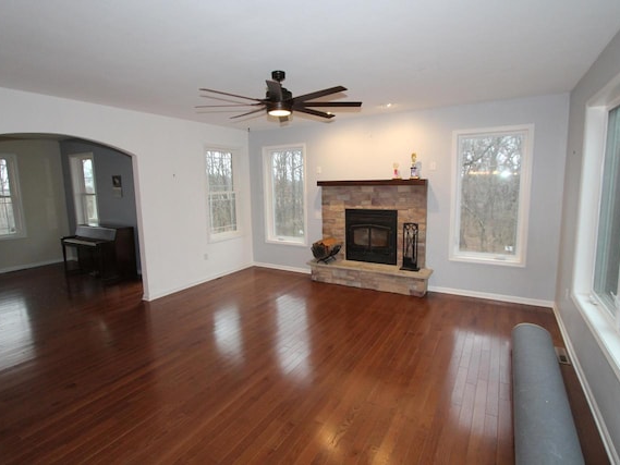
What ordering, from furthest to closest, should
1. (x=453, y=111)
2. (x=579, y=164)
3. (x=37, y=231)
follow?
(x=37, y=231) → (x=453, y=111) → (x=579, y=164)

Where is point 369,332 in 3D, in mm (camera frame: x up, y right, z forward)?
(-1074, 646, 3591)

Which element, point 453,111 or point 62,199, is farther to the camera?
point 62,199

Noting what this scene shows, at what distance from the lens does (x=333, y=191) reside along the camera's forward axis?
17.8 ft

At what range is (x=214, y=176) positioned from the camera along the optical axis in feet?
19.4

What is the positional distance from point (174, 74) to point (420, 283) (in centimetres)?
379

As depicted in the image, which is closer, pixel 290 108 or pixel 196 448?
pixel 196 448

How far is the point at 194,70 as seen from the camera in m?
2.97

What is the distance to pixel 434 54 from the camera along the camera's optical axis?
2.65 meters

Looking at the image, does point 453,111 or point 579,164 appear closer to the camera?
point 579,164

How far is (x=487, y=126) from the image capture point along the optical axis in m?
4.24

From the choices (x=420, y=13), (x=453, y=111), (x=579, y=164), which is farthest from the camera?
(x=453, y=111)

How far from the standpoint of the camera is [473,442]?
206 cm

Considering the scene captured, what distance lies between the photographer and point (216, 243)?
586cm

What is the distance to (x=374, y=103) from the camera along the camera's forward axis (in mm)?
4251

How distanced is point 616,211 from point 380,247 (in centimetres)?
295

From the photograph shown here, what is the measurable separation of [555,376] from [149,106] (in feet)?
16.0

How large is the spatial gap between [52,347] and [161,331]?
1.00 metres

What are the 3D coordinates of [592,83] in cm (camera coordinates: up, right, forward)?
(128, 243, 282)

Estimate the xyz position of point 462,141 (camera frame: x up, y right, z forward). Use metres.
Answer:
(1.23, 2.05, 4.46)

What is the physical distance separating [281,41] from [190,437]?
9.01 feet

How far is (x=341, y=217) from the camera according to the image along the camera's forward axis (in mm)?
5425

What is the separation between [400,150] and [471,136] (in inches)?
37.2
